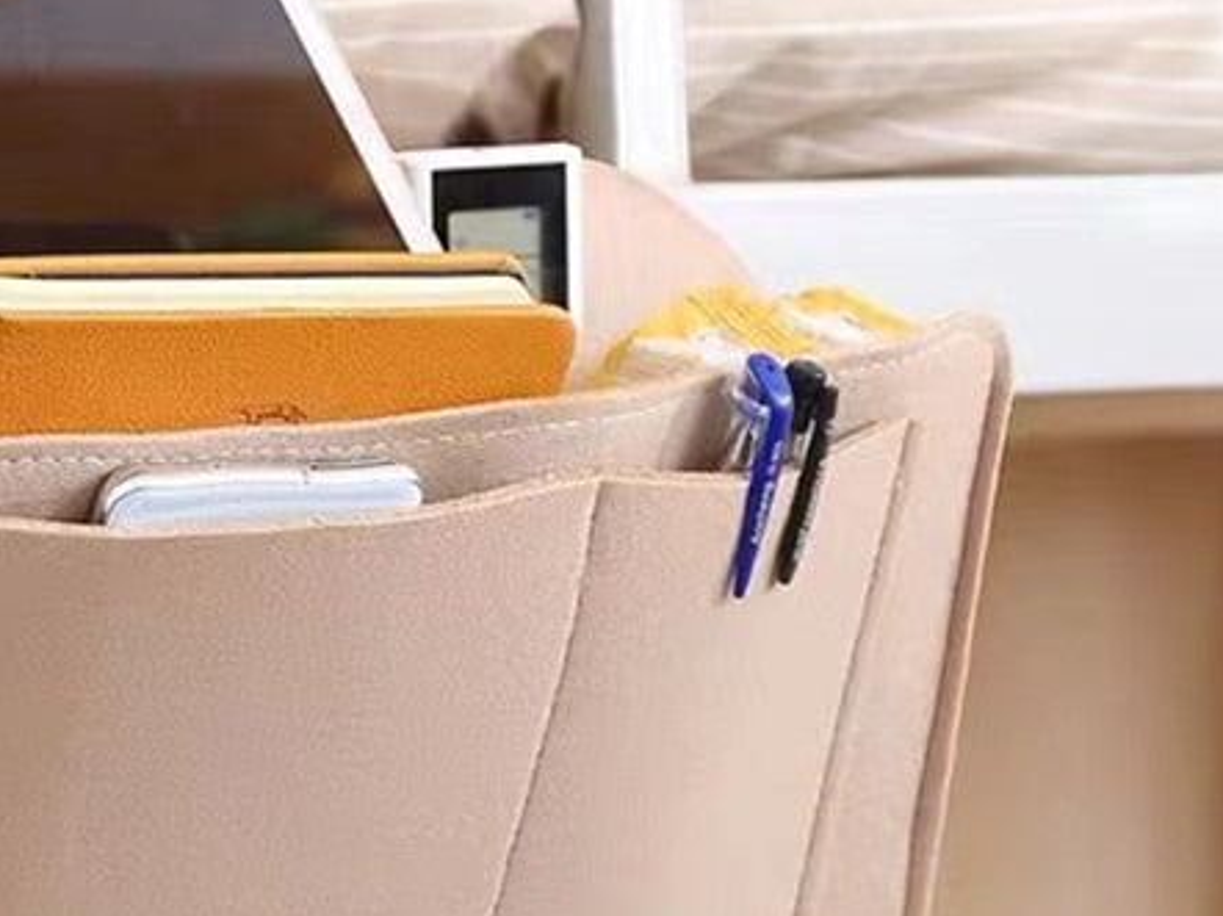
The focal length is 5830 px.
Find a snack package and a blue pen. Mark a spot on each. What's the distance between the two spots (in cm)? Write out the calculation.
Snack package: pixel (745, 330), depth ≈ 134.0 cm
Blue pen: pixel (759, 455), depth ≈ 129.9 cm
Gap across the image ≈ 2.9 cm
Depth gap = 134.0 - 129.9 = 4.1 cm
Straight-line distance = √(gap across the image² + depth gap²) = √(2.9² + 4.1²) = 5.0 cm
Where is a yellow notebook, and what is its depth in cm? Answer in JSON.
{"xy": [233, 339], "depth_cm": 124.7}
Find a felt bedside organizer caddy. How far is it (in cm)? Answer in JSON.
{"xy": [175, 787], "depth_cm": 127.0}
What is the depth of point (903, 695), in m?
1.394
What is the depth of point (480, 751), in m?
1.305
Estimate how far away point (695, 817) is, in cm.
135.4
